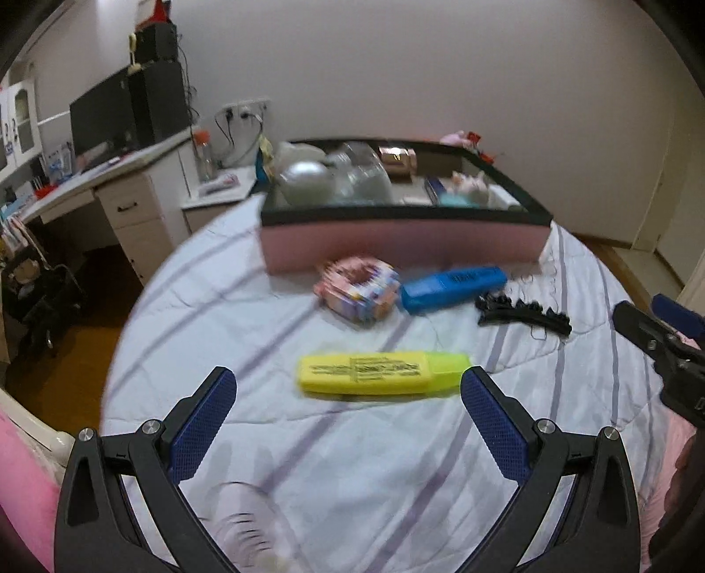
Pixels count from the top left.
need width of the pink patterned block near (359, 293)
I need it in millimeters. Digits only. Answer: 57
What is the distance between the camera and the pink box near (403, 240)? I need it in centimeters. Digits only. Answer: 21.1
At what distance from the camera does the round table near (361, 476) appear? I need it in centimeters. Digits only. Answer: 11.1
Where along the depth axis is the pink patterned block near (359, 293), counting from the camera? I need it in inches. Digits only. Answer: 7.0
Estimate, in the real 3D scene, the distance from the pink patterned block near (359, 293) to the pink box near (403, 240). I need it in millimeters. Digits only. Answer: 66
